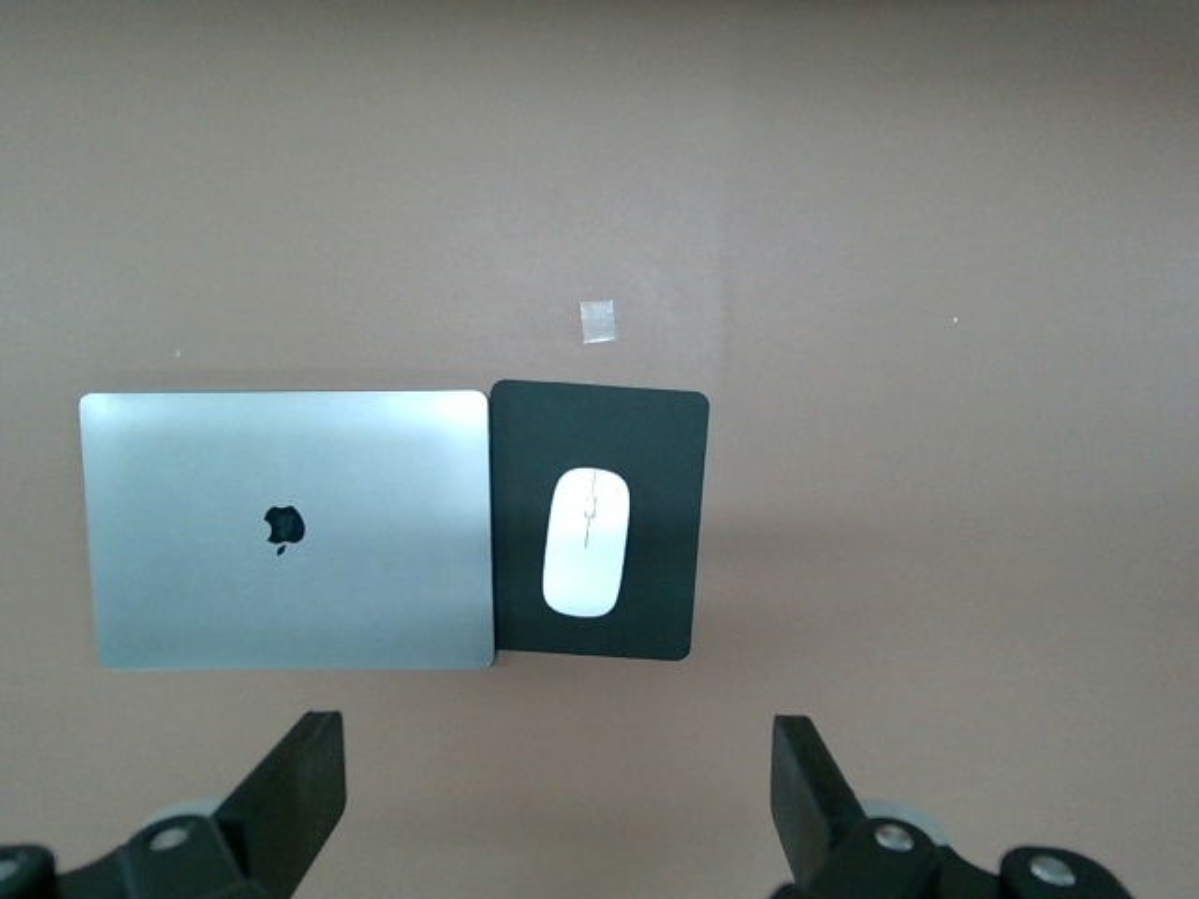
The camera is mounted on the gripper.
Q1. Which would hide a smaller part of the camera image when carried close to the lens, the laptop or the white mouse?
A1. the white mouse

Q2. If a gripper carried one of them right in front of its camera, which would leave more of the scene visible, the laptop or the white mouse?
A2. the white mouse

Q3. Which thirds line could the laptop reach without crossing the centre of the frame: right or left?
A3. left

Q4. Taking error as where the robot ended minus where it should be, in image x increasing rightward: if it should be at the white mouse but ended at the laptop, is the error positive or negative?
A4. negative

